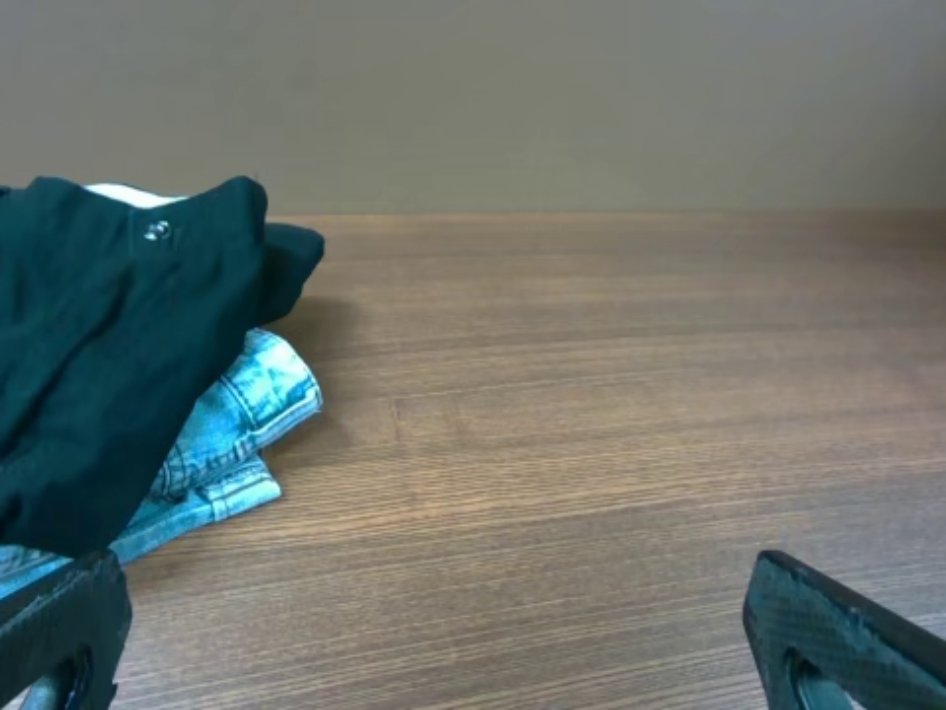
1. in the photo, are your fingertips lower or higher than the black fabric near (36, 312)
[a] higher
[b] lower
[b] lower
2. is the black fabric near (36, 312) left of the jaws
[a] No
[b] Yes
[b] Yes
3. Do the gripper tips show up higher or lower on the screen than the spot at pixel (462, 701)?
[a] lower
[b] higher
[b] higher
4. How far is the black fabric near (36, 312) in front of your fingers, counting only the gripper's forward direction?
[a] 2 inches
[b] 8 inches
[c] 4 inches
[b] 8 inches
